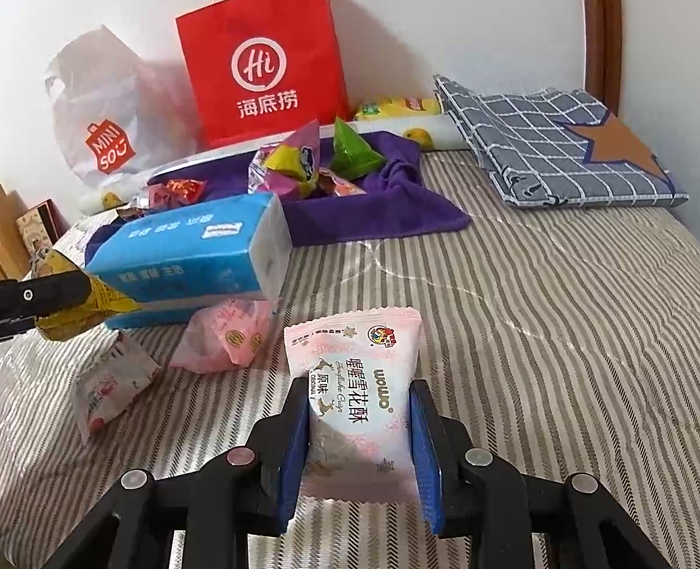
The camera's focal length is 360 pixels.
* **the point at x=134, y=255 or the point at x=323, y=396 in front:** the point at x=323, y=396
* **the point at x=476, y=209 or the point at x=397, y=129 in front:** the point at x=476, y=209
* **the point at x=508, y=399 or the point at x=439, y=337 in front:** the point at x=508, y=399
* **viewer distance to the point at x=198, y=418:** 175 millimeters
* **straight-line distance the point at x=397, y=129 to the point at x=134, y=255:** 359 millimeters
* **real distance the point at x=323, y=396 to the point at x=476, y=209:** 264 millimeters
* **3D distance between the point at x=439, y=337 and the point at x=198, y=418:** 145 millimeters
